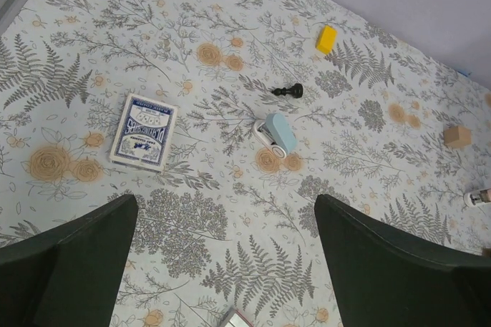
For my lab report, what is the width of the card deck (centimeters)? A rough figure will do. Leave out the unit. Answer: 6
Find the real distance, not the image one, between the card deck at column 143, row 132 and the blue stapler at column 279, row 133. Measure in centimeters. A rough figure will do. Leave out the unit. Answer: 18
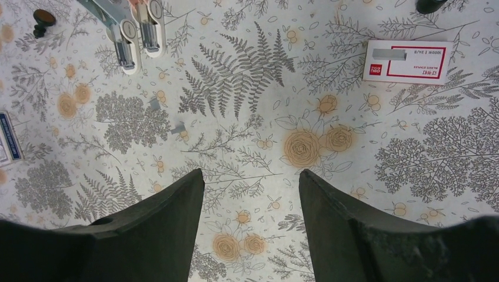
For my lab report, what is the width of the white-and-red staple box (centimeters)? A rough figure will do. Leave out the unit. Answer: 4
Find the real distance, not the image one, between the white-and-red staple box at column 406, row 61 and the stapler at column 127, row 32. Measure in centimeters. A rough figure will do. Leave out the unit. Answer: 32
